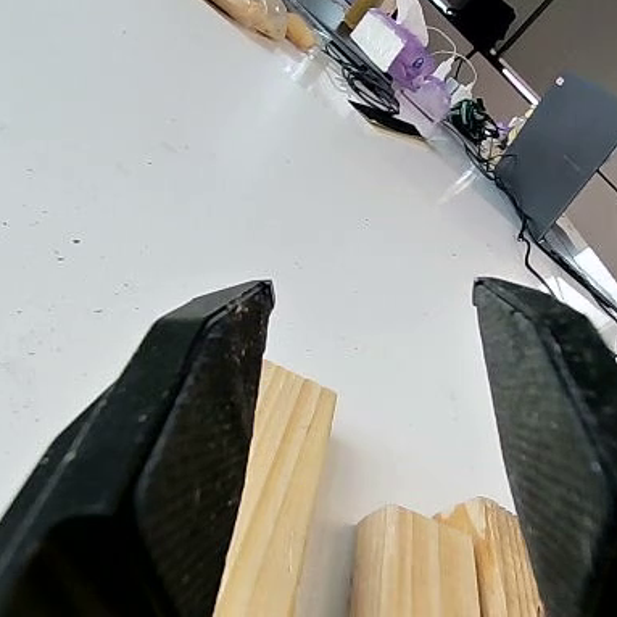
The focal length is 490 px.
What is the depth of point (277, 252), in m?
0.233
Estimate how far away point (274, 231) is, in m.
0.245
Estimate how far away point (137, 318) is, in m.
0.152
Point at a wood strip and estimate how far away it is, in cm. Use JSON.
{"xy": [414, 561], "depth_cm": 13.6}
